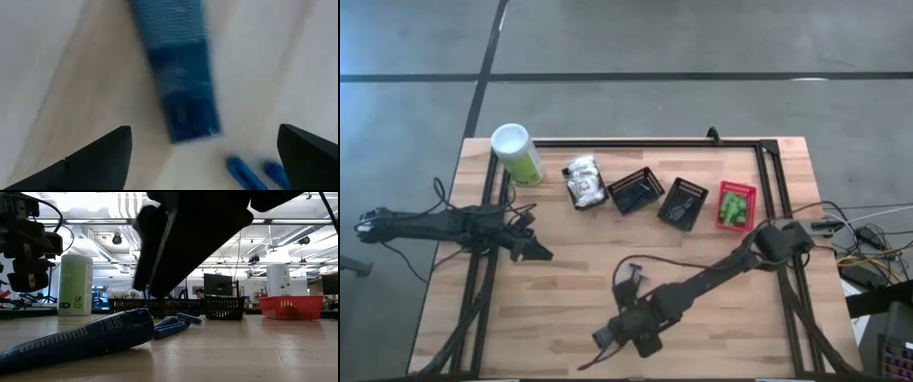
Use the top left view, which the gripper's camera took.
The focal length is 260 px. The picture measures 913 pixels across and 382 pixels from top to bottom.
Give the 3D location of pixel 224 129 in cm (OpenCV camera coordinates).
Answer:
(3.3, 2.0, 15.4)

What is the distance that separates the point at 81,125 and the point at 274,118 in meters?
0.113

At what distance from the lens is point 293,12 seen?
161mm

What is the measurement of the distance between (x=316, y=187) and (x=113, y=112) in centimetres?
10.5

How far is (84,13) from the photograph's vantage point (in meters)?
0.149

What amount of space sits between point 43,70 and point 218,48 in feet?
0.324

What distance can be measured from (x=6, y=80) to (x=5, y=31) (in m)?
0.027

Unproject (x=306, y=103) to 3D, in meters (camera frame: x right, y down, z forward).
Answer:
(0.087, 0.005, 0.160)

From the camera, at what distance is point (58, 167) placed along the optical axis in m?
0.071

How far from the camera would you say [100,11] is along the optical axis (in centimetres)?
15.0

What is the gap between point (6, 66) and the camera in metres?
0.144

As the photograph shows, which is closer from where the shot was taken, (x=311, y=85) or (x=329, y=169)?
(x=329, y=169)

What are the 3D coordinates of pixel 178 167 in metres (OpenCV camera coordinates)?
(0.006, 0.042, 0.151)

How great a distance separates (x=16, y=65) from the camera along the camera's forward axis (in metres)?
0.144

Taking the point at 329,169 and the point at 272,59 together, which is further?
the point at 272,59

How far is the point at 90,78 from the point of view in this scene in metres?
0.148

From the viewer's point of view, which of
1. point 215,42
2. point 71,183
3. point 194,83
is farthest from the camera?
point 215,42

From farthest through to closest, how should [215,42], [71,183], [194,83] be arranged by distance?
[215,42]
[194,83]
[71,183]

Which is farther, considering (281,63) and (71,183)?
(281,63)

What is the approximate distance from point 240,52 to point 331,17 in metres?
0.068

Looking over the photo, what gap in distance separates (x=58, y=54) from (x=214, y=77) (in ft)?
0.290

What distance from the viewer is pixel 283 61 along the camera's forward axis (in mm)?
160

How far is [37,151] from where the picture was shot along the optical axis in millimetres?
143
